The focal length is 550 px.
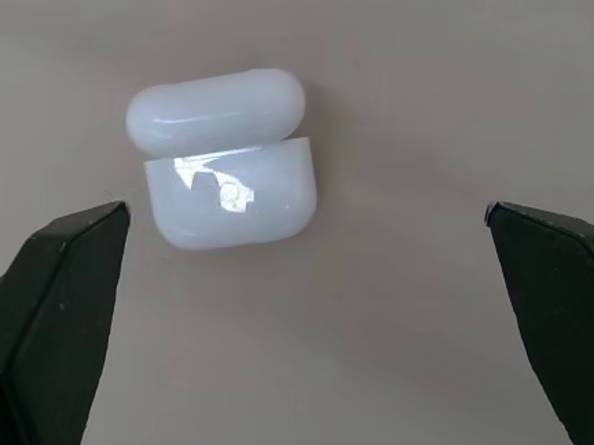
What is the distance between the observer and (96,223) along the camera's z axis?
0.082 m

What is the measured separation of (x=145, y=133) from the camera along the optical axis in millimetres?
124

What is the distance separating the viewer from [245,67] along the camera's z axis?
0.147 m

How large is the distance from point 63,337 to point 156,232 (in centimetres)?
7.6

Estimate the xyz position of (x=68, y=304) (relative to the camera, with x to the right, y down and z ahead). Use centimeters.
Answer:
(-3.0, 1.1, 7.0)

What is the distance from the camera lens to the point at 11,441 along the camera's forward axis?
62 millimetres

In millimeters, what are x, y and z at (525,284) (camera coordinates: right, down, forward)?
(37, 10, 91)

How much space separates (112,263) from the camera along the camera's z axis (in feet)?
0.290

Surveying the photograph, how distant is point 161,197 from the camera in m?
0.137

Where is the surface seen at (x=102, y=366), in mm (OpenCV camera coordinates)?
(-30, 22, 81)

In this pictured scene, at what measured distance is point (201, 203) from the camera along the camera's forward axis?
136 mm

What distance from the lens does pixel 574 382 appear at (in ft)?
0.256

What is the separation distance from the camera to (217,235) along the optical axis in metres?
0.138
